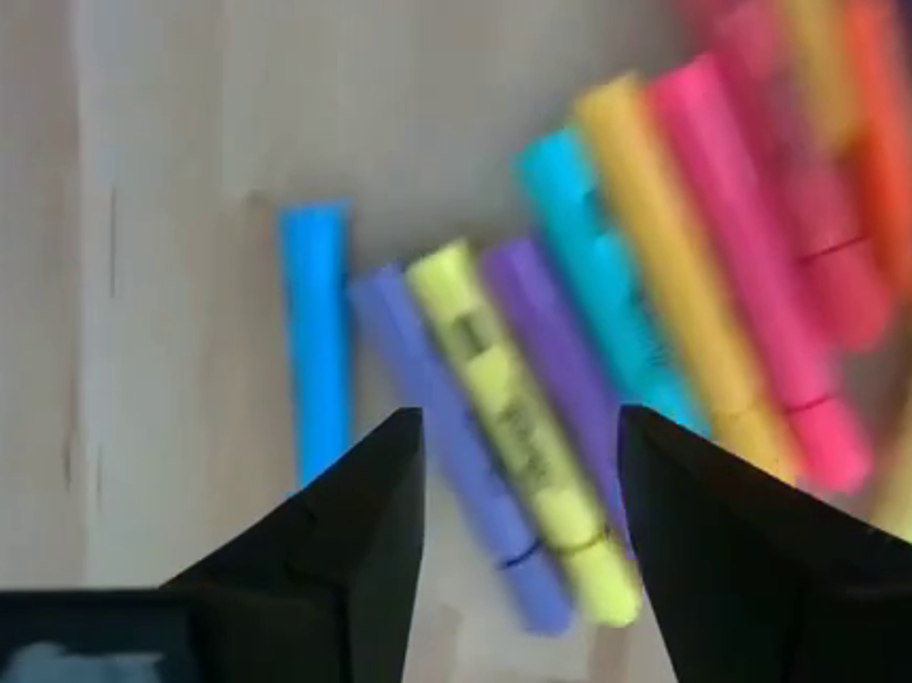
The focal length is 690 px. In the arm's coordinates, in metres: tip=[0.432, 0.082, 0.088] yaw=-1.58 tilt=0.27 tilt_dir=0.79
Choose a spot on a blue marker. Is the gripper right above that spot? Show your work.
Blue marker: pixel (584, 242)
Spot straight below the gripper: (563, 346)
Error right in the picture ≈ 0.005 m
Error up in the picture ≈ 0.028 m
Picture right, in the arm's axes = (cos(yaw), sin(yaw)) = (cos(-1.58), sin(-1.58)) = (-0.009, -1.000)
Picture up, in the arm's axes = (-sin(yaw), cos(yaw)) = (1.000, -0.009)
Move = error right · picture right + error up · picture up = 0.005 · (-0.009, -1.000) + 0.028 · (1.000, -0.009) = (0.028, -0.005) m
Target = tip + move = (0.432, 0.082) + (0.028, -0.005) = (0.460, 0.077) m
Distance to move = √(0.028² + (-0.005)²) = 0.028 m
Lined up (within 0.02 m)? 0.028 ≥ 0.02, so no
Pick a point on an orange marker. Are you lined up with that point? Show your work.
Orange marker: pixel (889, 149)
Spot straight below the gripper: (563, 346)
Error right in the picture ≈ 0.076 m
Error up in the picture ≈ 0.051 m
Picture right, in the arm's axes = (cos(yaw), sin(yaw)) = (cos(-1.58), sin(-1.58)) = (-0.009, -1.000)
Picture up, in the arm's axes = (-sin(yaw), cos(yaw)) = (1.000, -0.009)
Move = error right · picture right + error up · picture up = 0.076 · (-0.009, -1.000) + 0.051 · (1.000, -0.009) = (0.050, -0.076) m
Target = tip + move = (0.432, 0.082) + (0.050, -0.076) = (0.482, 0.006) m
Distance to move = √(0.050² + (-0.076)²) = 0.091 m
Lined up (within 0.02 m)? 0.091 ≥ 0.02, so no
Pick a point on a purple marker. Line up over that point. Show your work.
Purple marker: pixel (380, 300)
Spot straight below the gripper: (563, 346)
Error right in the picture ≈ -0.050 m
Error up in the picture ≈ 0.012 m
Picture right, in the arm's axes = (cos(yaw), sin(yaw)) = (cos(-1.58), sin(-1.58)) = (-0.009, -1.000)
Picture up, in the arm's axes = (-sin(yaw), cos(yaw)) = (1.000, -0.009)
Move = error right · picture right + error up · picture up = -0.050 · (-0.009, -1.000) + 0.012 · (1.000, -0.009) = (0.012, 0.050) m
Target = tip + move = (0.432, 0.082) + (0.012, 0.050) = (0.444, 0.132) m
Distance to move = √(0.012² + 0.050²) = 0.051 m
Lined up before moving (within 0.02 m)? 0.051 ≥ 0.02, so no
